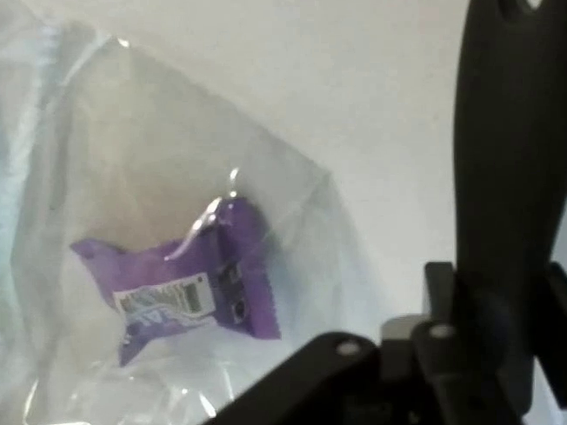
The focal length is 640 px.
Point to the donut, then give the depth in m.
Not in view.
